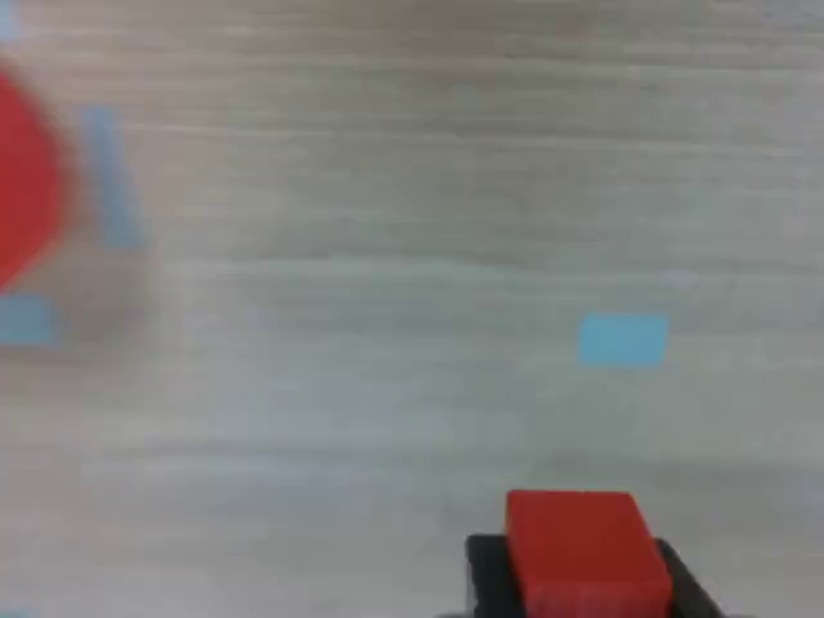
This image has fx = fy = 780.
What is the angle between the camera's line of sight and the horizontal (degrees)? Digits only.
60
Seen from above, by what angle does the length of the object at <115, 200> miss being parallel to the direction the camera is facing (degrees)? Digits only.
3
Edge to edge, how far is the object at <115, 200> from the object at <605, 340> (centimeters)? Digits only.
14.1
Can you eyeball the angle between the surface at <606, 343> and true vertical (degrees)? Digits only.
90
